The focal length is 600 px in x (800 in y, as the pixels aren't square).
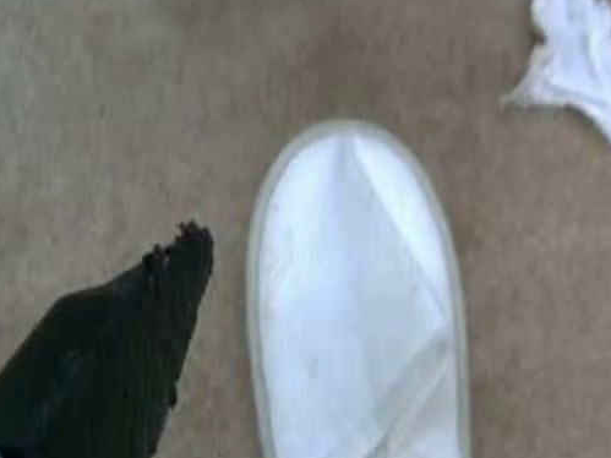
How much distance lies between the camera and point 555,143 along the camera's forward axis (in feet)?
1.214

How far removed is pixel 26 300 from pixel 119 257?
0.048 meters

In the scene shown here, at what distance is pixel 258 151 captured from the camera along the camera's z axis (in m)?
0.375

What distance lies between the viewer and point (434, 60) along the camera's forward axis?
40.0 centimetres

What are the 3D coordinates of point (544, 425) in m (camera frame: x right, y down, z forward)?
(0.127, 0.078, 0.298)

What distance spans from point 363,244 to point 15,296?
0.603ft

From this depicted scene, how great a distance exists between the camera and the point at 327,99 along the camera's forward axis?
38.9 centimetres

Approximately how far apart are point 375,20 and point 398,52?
0.086 feet

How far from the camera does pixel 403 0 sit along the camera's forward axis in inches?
16.63

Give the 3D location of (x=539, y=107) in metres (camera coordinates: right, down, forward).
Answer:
(0.157, -0.062, 0.382)

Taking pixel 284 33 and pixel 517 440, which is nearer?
pixel 517 440

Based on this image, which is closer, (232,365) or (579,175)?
(232,365)

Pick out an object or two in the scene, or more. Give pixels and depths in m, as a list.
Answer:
- crumpled tissue (582, 60): 0.384 m

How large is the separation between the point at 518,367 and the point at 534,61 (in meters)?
0.157

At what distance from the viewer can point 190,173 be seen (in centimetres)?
36.9

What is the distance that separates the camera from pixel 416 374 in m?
0.271

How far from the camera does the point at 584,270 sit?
1.092 ft
